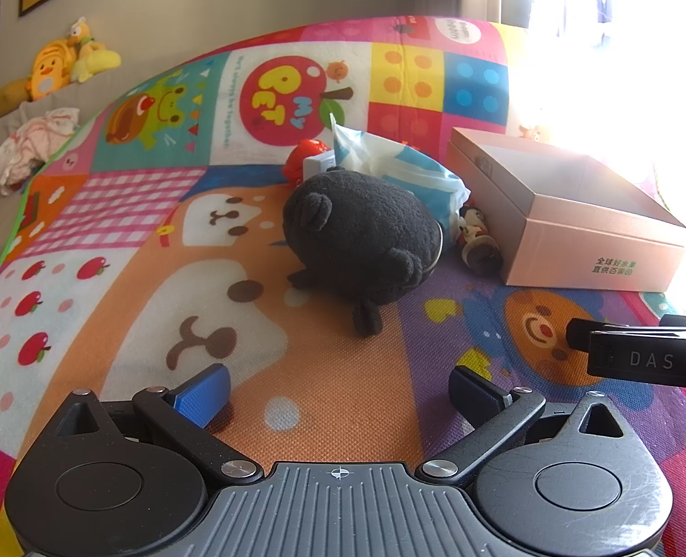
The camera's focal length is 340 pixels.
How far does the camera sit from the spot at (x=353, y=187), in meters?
Approx. 0.168 m.
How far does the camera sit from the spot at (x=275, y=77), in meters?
Approx. 0.385 m.
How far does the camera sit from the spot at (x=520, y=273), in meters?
Approx. 0.214 m.
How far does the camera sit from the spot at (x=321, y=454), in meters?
Approx. 0.125 m.
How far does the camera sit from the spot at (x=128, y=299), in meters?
Approx. 0.195 m.
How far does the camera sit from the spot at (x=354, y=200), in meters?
Approx. 0.164 m.
